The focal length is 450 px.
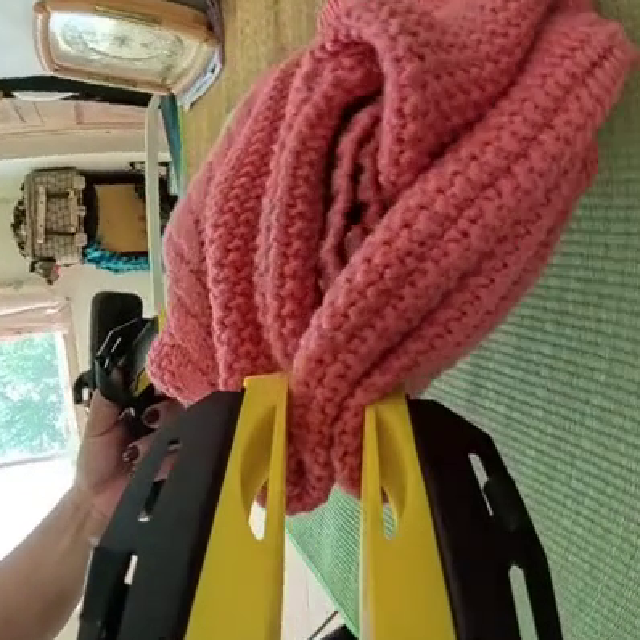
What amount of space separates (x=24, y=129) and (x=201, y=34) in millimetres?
1305

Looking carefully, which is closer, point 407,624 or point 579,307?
point 407,624

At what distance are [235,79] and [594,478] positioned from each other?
2.387 feet

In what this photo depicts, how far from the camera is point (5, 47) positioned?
2.449 feet

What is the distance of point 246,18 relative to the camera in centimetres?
61.8

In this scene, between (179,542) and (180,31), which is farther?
(180,31)

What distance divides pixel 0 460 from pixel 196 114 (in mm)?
3131

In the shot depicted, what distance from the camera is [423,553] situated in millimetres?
69

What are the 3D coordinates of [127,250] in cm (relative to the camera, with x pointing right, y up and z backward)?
(-97.3, 37.7, -220.4)

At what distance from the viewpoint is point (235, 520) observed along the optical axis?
75 millimetres

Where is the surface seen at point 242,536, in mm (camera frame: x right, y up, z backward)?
(-14, -37, -72)

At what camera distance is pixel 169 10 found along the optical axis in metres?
0.649

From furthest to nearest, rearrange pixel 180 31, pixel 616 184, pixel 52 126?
1. pixel 52 126
2. pixel 180 31
3. pixel 616 184

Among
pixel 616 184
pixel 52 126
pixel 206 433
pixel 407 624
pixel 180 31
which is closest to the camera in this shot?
pixel 407 624

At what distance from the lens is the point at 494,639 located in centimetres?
5.4

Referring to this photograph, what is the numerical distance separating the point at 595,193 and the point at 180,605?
0.264m

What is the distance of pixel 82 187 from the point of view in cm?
194.8

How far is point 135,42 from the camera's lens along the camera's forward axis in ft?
2.479

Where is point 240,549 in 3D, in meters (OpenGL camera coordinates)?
(-0.014, -0.039, -0.070)

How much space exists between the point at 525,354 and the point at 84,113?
1801mm

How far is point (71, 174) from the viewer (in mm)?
1923

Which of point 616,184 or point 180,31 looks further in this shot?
point 180,31

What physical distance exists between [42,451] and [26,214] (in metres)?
1.856
